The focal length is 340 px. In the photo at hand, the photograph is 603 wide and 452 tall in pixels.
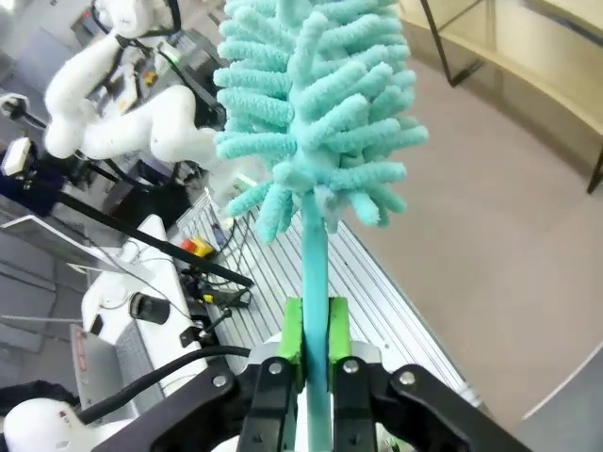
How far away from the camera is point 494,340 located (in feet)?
1.557

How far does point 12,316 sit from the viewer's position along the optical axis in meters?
2.413

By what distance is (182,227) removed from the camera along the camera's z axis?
122.0 cm

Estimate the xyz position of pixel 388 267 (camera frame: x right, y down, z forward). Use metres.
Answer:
(0.163, 0.065, 0.622)

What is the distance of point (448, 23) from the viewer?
563 mm

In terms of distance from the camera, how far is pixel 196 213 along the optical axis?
1207mm

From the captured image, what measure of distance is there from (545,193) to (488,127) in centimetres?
18.8

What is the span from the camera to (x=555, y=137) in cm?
52.3

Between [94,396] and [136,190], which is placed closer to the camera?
[94,396]

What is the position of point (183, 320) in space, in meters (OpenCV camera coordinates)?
(-0.338, 0.250, 0.912)

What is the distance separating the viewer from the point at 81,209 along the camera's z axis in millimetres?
467

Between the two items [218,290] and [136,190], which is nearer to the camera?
[218,290]

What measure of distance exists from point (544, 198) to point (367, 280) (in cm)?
43.1

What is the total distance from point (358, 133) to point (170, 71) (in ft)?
7.778

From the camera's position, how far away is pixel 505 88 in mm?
616

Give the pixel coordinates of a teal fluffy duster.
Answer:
[316, 104]

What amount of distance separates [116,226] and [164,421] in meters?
0.535

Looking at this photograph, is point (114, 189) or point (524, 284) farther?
point (114, 189)
